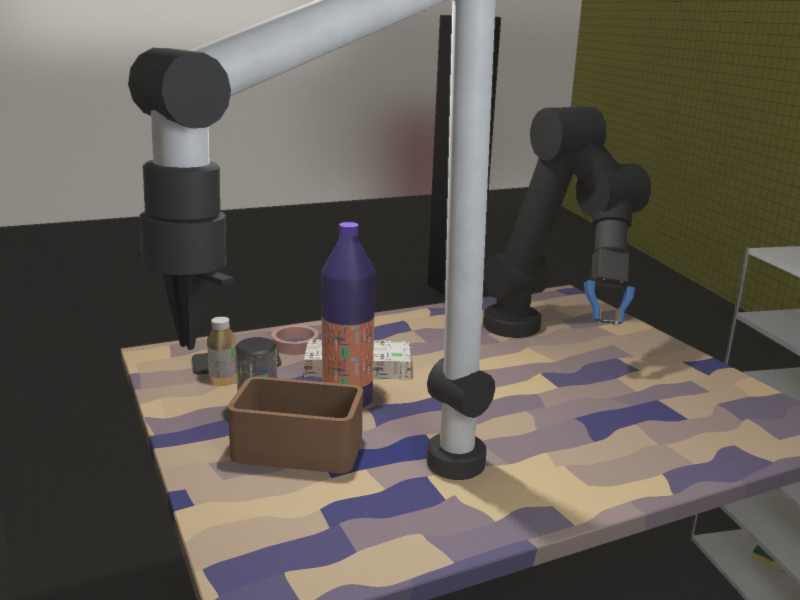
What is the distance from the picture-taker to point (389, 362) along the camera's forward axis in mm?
1406

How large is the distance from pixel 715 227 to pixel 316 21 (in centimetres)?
399.9

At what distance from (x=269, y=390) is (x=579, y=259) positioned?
3.91 meters

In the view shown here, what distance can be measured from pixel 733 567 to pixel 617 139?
3723 millimetres

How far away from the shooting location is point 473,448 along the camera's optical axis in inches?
44.64

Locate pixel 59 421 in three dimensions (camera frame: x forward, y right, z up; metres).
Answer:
(2.792, -1.233, -0.440)

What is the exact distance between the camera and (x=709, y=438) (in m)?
1.25

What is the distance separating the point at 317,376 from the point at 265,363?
197 millimetres

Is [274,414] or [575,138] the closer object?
[274,414]

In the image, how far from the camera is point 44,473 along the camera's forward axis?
8.145 feet

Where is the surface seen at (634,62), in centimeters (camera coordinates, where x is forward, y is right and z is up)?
(505.5, 153.7, 155.7)

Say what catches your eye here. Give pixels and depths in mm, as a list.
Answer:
- bin [296,431]: 1109 mm

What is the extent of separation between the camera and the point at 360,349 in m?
1.27

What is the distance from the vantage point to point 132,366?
1433 millimetres

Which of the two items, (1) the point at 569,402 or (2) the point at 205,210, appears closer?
(2) the point at 205,210

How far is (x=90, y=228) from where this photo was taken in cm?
518.2

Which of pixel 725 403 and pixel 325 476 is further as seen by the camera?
pixel 725 403

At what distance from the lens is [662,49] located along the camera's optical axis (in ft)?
15.53
